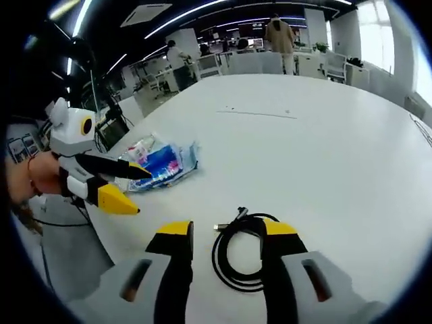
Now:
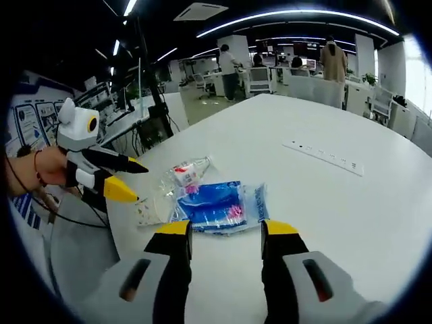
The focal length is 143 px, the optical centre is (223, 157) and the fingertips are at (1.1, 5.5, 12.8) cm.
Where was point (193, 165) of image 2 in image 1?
[141, 142]
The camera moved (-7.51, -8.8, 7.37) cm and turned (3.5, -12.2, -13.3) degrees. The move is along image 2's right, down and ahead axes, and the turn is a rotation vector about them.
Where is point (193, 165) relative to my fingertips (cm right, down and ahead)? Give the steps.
Match in image 1: (141, 142)
Lens distortion: too large to triangulate
Estimated depth ≈ 35.5 cm
Right of the camera ≈ -7.7 cm
Down from the camera ≈ 2.1 cm
From the fingertips = (right, down, depth) - fingertips = (-7.7, 2.1, 35.5) - (1.1, 5.5, 12.8) = (-8.8, -3.4, 22.7) cm
Between the fingers? no
